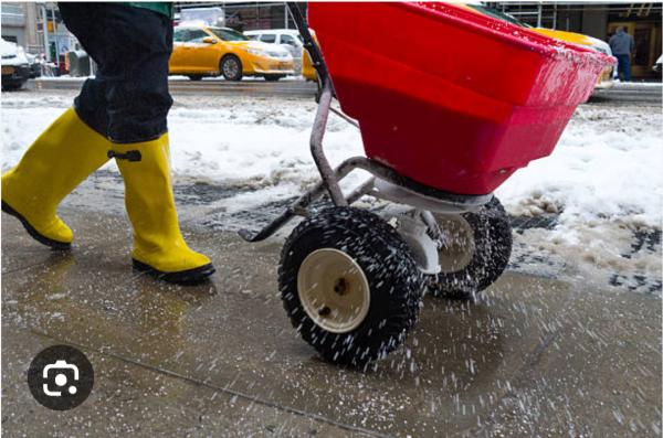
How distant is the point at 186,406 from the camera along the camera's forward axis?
1.70 m

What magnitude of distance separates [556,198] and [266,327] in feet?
7.03

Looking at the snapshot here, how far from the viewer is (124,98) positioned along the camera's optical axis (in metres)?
2.39

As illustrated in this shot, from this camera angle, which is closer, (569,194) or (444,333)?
(444,333)

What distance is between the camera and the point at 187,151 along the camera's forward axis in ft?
17.3

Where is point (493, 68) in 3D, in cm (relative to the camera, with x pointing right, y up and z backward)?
(37, 35, -158)

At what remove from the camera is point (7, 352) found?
197 cm

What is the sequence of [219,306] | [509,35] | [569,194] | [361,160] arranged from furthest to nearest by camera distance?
[569,194]
[219,306]
[361,160]
[509,35]

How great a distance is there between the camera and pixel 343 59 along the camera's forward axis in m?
1.79

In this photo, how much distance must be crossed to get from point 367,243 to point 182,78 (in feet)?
65.6

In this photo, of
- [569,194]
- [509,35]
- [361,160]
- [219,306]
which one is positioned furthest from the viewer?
[569,194]

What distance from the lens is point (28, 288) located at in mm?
2490

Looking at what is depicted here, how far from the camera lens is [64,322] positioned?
2.20 m

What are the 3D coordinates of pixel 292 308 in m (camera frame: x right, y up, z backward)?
(-0.11, -0.26, -1.98)

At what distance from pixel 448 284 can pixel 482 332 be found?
0.28 meters

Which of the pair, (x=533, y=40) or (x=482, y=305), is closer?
(x=533, y=40)

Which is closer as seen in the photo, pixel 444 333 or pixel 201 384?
pixel 201 384

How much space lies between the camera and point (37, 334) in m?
2.10

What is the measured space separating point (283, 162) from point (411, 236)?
2.69 m

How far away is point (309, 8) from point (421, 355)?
1032mm

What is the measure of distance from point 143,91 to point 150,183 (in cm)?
35

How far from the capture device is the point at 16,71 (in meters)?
15.8

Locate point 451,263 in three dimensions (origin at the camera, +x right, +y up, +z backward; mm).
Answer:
(425, -157, -2445)
